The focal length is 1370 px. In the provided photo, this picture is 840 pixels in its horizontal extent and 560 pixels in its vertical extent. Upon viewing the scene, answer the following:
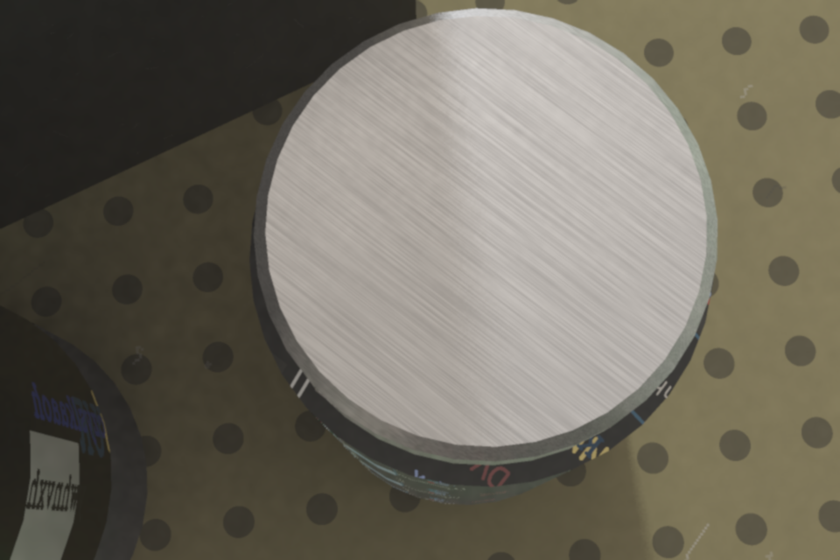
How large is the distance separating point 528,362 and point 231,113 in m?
0.183

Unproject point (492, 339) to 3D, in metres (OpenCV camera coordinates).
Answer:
(0.011, 0.009, 0.201)

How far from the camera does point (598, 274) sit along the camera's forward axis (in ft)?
0.664

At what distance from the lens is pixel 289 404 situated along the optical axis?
352mm

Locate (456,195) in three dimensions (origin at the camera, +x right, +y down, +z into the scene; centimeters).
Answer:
(0.5, -1.3, 20.5)

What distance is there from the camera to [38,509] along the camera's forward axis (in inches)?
9.99

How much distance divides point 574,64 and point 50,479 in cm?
12.8

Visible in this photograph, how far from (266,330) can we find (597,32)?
0.598ft

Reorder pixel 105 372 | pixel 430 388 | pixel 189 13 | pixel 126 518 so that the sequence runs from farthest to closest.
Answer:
1. pixel 105 372
2. pixel 126 518
3. pixel 189 13
4. pixel 430 388

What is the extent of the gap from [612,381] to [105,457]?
14.6 cm

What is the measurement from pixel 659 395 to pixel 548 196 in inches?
1.52

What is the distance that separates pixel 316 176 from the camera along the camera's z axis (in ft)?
0.674

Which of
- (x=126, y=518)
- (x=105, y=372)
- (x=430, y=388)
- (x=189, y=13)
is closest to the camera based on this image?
(x=430, y=388)

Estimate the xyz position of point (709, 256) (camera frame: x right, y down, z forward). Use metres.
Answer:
(0.043, -0.003, 0.203)

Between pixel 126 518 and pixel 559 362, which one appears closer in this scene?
pixel 559 362

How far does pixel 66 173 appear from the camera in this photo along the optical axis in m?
0.347

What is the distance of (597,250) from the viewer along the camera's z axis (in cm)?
20.3

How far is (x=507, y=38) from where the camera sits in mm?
209

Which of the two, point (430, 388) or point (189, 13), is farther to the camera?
point (189, 13)

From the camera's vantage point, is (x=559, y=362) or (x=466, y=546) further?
(x=466, y=546)

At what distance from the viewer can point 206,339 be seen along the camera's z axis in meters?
0.356

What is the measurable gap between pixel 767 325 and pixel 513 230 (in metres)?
0.171

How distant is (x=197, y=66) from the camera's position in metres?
0.322
